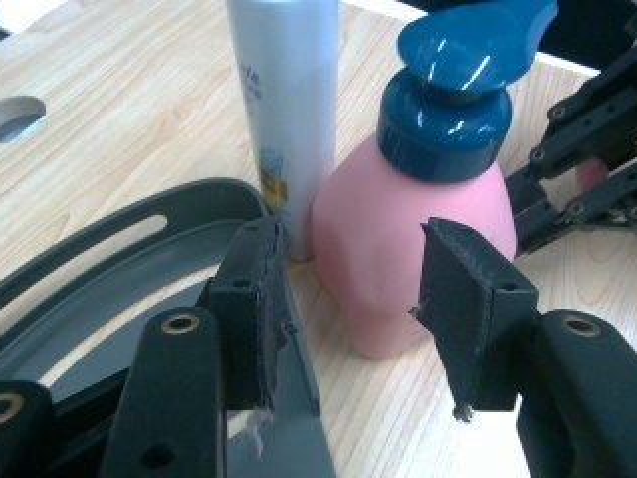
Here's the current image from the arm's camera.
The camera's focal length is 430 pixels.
Query: Which sits closer to the camera, the point at (349,196) or the point at (66,112), in this frame? Tell me briefly.
Result: The point at (349,196) is closer.
Query: Which is at a greater distance from the camera, the point at (590,82) or the point at (460,220)? Tell me briefly.
Result: That's the point at (590,82).
Query: Report the depth value at the point at (411,84). Tell me briefly.
Result: Roughly 11.8 centimeters from the viewpoint.
Query: What's the distance to the point at (239,166) from the camera position? Tell me briefly.
Result: Roughly 28.2 centimeters.
Query: Would the point at (323,445) be more than 40 centimeters from the camera in this shot?
Result: no
Query: Can you estimate how far the point at (590,82) is from the point at (66,112)? Tell me briefly.
Result: Best guess: 33.0 centimeters.
Query: How far are the point at (411,84) and the point at (460,220) from each other? Tell me briefly.
Result: Roughly 4.6 centimeters in a straight line.
